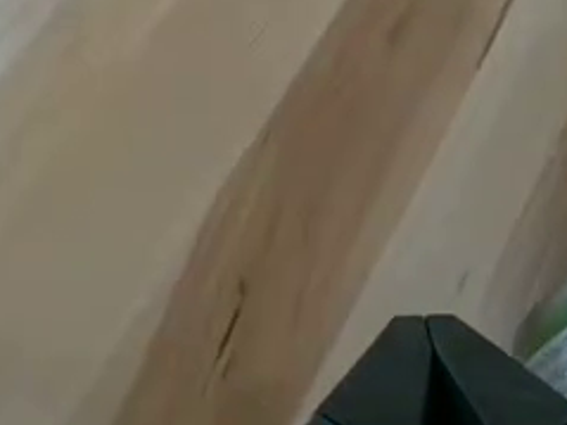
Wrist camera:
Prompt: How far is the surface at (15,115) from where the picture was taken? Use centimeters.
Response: The camera is 21.1 centimeters from the surface at (15,115).

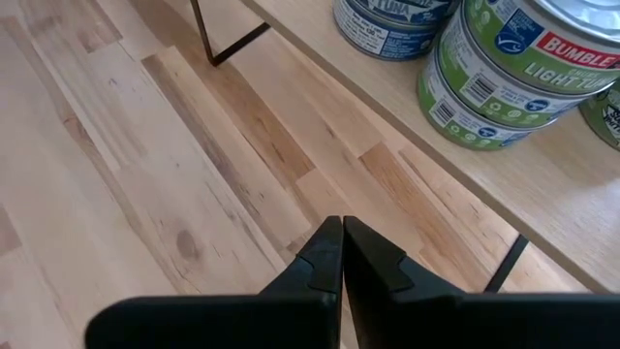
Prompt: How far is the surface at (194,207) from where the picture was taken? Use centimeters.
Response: The camera is 31.9 centimeters from the surface at (194,207).

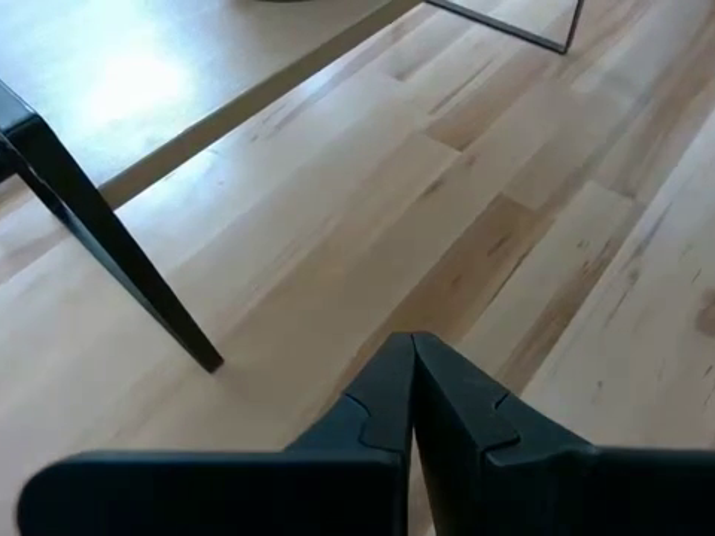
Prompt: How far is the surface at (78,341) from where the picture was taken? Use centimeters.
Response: The camera is 30.4 centimeters from the surface at (78,341).

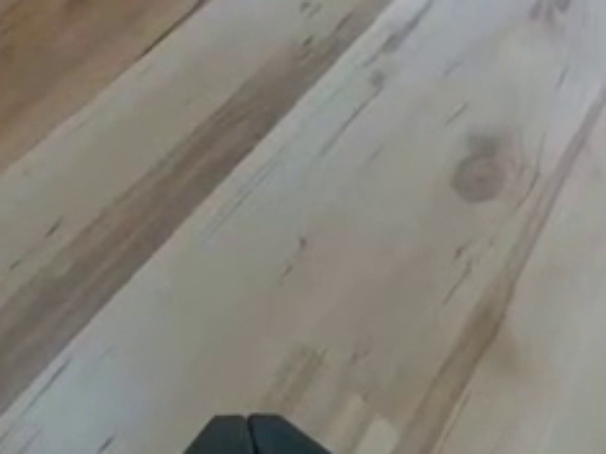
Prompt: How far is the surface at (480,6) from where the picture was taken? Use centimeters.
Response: The camera is 36.4 centimeters from the surface at (480,6).

